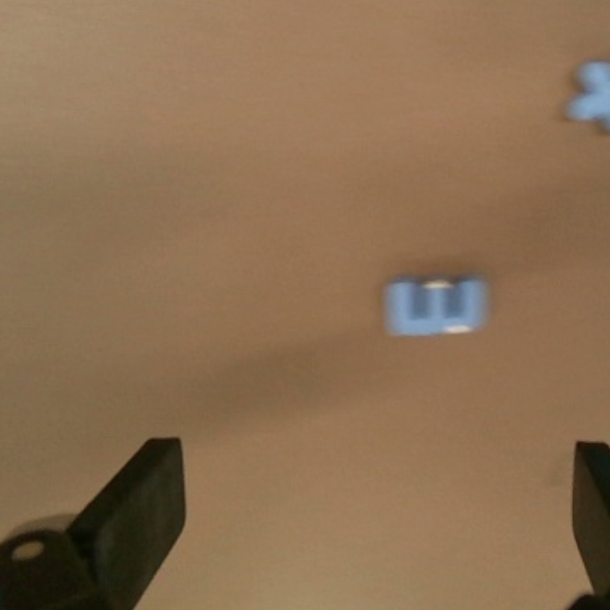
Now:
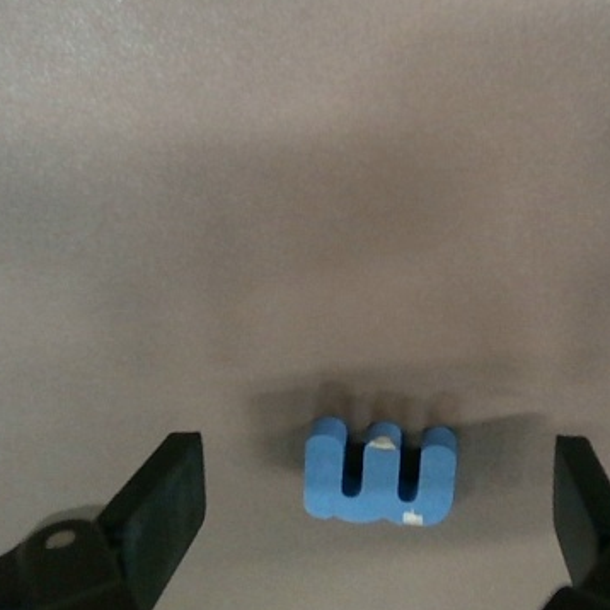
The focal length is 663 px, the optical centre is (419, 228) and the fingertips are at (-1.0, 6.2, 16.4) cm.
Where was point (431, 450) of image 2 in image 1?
[472, 283]
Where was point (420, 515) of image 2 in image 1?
[467, 325]
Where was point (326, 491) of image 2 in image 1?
[400, 319]
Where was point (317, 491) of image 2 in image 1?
[393, 320]
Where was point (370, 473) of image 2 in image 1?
[430, 303]
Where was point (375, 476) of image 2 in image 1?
[434, 304]
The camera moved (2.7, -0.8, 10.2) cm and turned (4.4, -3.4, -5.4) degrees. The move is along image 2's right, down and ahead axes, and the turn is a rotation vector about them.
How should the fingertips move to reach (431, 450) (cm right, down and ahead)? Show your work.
Match in image 1: (472, 283)
Lens distortion: small
Without the rotation = (472, 283) rotated by (-4.4, 3.4, 5.4) degrees = (505, 342)
Shift in y = 342 - 450 = -108 px
Pixels from centre = 342 - 228 = 114 px
Depth = (focal length * move down - pixels from centre * move ahead) / shift = (663 * (-0.8) - 114 * 10.2) / (-108) = (-530.4 - 1162.8) / (-108) = -1693.2 / (-108) = 15.7 cm
Right of the camera = (x - centre x) * depth / focal length = (431 - 419) * 15.7 / 663 = 0.3 cm
Down from the camera = (y - centre y) * depth / focal length = (450 - 228) * 15.7 / 663 = 5.3 cm
Offset = (right, down, depth) - fingertips = (0.3, 5.3, 15.7) - (-1.0, 6.2, 16.4) = (1.3, -0.9, -0.7) cm
Is that point where the fingertips would close? maybe
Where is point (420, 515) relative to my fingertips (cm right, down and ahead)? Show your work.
Match in image 1: (467, 325)
Lens distortion: small
Without the rotation = (467, 325) rotated by (-4.4, 3.4, 5.4) degrees = (496, 384)
Shift in y = 384 - 515 = -131 px
Pixels from centre = 384 - 228 = 156 px
Depth = (focal length * move down - pixels from centre * move ahead) / shift = (663 * (-0.8) - 156 * 10.2) / (-131) = (-530.4 - 1591.2) / (-131) = -2121.6 / (-131) = 16.2 cm
Right of the camera = (x - centre x) * depth / focal length = (420 - 419) * 16.2 / 663 = 0.0 cm
Down from the camera = (y - centre y) * depth / focal length = (515 - 228) * 16.2 / 663 = 7.0 cm
Offset = (right, down, depth) - fingertips = (0.0, 7.0, 16.2) - (-1.0, 6.2, 16.4) = (1.0, 0.8, -0.2) cm
Is that point where the fingertips would close? yes
